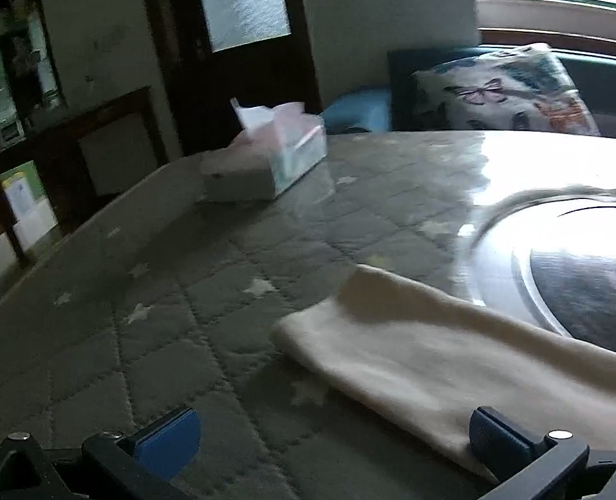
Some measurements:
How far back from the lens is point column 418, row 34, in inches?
66.7

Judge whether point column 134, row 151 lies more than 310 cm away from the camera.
no

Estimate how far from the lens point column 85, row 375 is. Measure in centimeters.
22.8

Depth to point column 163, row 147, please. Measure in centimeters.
235.8

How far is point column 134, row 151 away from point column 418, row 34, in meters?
1.713

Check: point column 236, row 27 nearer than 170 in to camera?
yes

